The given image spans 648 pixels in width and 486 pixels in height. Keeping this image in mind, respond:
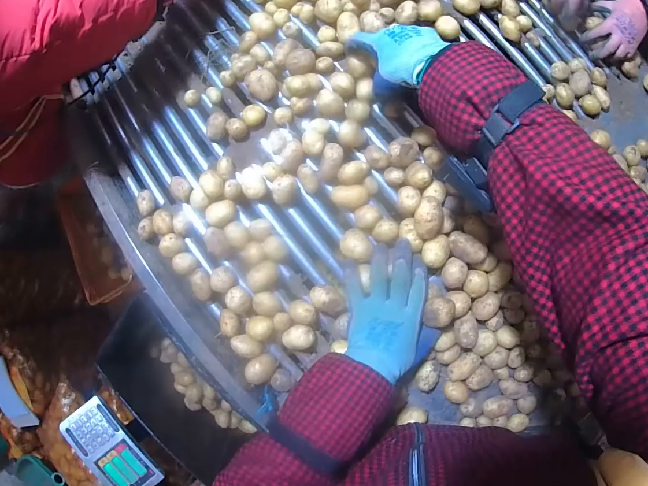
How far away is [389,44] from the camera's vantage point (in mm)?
344

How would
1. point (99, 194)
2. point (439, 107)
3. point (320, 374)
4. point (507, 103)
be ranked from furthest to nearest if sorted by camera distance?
point (99, 194), point (320, 374), point (439, 107), point (507, 103)

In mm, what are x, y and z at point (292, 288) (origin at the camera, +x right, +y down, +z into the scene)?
(-45, 64, 495)

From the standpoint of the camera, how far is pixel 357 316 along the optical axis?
418mm

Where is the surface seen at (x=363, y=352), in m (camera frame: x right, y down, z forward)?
(0.043, 0.127, 0.396)

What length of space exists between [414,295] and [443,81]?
258 millimetres

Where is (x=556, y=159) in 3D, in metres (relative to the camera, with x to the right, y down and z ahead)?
(0.170, -0.059, 0.216)

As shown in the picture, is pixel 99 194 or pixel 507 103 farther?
pixel 99 194

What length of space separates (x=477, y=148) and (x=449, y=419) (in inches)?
16.50

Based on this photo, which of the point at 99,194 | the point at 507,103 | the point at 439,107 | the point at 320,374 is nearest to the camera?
the point at 507,103

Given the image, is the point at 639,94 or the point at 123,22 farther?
the point at 639,94

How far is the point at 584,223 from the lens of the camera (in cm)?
19.9

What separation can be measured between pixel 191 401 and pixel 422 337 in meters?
0.62

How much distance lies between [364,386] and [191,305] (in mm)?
288

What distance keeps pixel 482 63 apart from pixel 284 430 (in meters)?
0.42

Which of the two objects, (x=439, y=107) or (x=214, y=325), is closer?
(x=439, y=107)

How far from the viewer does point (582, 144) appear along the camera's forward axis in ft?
0.69

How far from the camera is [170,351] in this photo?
77.1 cm

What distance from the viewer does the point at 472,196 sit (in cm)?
32.5

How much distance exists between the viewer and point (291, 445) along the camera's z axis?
341 millimetres

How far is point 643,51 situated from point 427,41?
20.05 inches

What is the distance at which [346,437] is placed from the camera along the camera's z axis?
1.101 feet

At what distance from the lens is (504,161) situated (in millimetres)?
253
